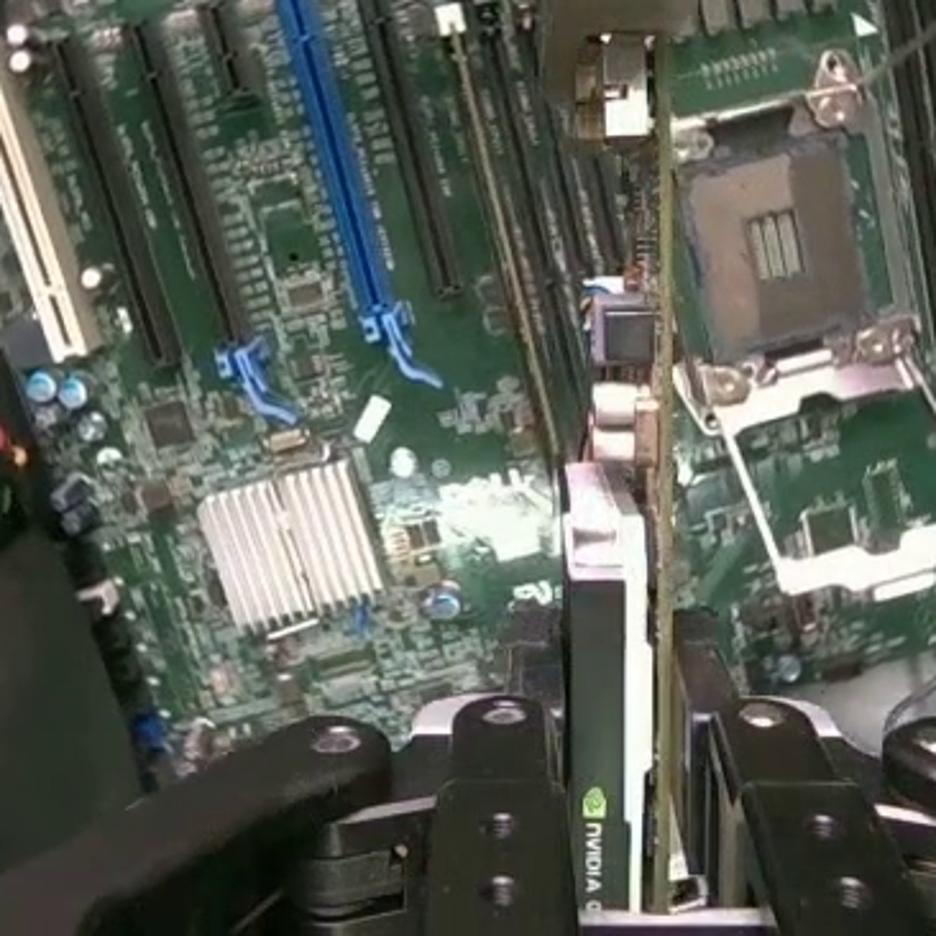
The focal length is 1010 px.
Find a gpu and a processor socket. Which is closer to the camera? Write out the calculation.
Gpu: at (604, 576), depth ≈ 13.6 cm
Processor socket: at (773, 246), depth ≈ 29.7 cm
Depths: 13.6 < 29.7
Closer: gpu
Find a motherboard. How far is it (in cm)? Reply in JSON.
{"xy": [326, 351], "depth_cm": 28.8}
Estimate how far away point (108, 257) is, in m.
0.277
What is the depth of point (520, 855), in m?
0.079
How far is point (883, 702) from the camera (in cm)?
33.0
